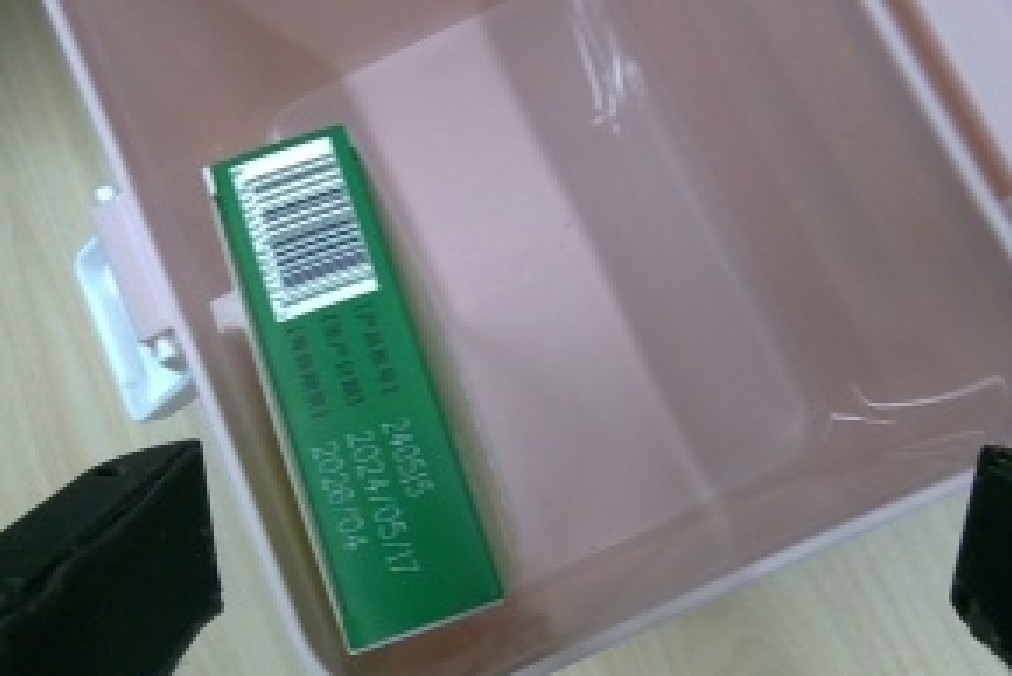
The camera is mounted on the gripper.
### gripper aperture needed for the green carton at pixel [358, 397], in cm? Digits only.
2.8

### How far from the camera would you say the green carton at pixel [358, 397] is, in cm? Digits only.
13.3

